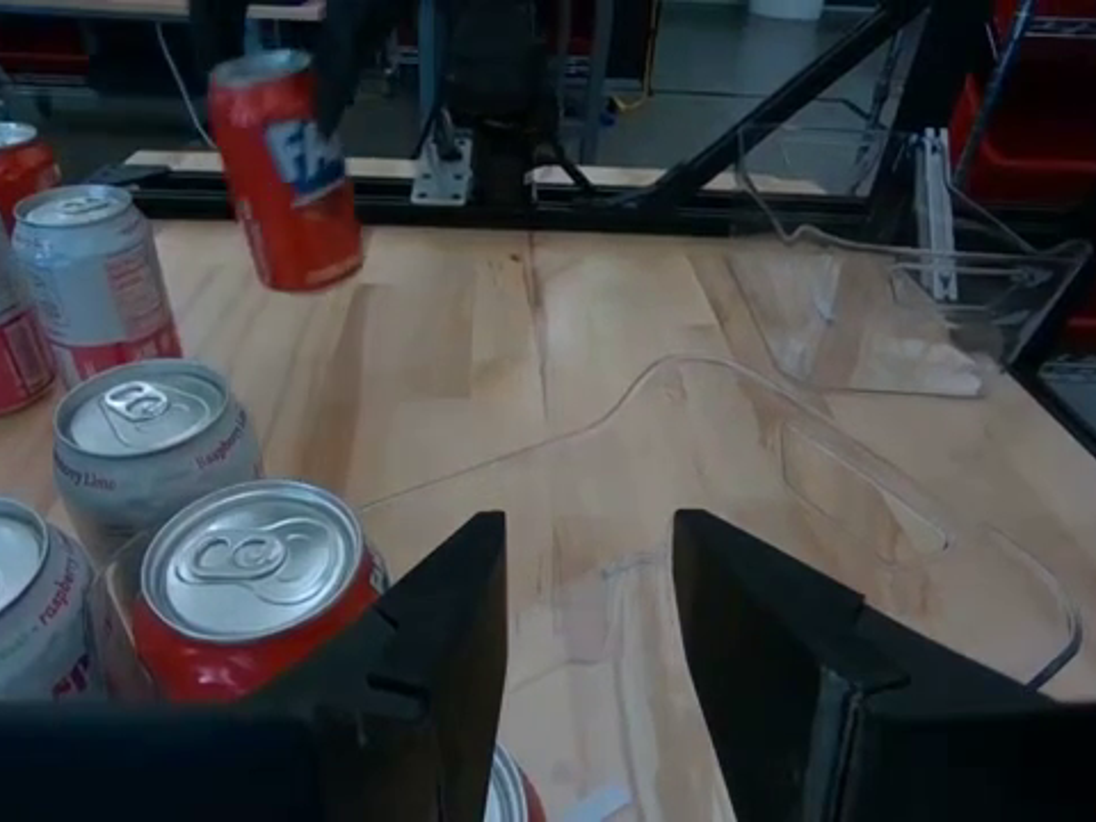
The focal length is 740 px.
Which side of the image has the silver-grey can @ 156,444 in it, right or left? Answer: left
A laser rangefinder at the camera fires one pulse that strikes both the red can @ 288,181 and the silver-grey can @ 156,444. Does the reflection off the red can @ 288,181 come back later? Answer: yes
